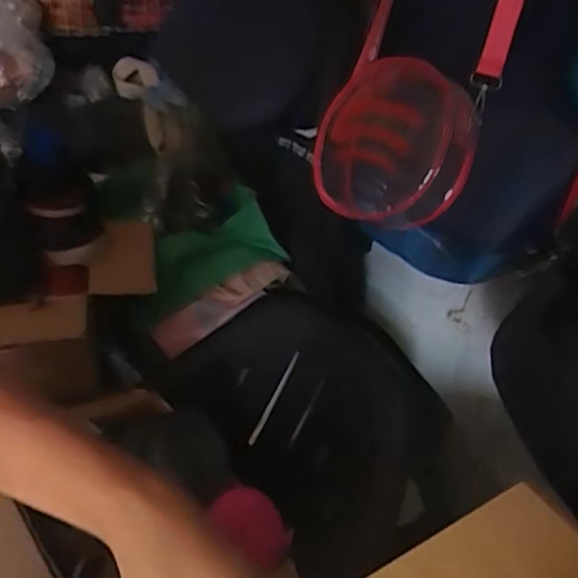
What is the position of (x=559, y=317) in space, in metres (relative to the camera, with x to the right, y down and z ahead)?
(0.276, 0.029, 0.641)

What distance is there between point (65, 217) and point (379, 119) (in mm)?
544

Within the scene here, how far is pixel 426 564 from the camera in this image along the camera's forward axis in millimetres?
636

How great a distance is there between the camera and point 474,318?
101.8 centimetres

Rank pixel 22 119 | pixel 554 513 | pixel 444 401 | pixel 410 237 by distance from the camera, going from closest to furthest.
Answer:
1. pixel 554 513
2. pixel 410 237
3. pixel 444 401
4. pixel 22 119

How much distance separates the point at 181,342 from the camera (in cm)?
115.7

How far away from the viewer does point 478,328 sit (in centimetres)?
102.1

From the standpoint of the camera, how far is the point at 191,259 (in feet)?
4.045

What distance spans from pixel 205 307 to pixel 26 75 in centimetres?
53.0

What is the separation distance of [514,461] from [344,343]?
35.5 centimetres

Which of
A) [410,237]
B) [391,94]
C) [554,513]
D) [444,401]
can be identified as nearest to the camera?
[554,513]

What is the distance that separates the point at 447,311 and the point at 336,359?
203 millimetres

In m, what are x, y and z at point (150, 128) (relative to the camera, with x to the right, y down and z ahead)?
(-0.296, -0.343, 1.379)

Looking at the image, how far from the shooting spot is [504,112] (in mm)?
705

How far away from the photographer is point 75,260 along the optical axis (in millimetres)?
1069

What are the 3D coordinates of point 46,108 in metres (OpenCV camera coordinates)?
(-0.516, -0.385, 1.381)

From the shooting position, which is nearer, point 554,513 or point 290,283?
point 554,513

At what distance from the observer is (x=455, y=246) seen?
2.884 ft

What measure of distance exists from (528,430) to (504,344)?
0.104m

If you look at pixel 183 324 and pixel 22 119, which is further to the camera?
pixel 22 119

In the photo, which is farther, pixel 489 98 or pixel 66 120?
pixel 66 120

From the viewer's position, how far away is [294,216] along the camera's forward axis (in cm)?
118.8

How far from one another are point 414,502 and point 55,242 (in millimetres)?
767
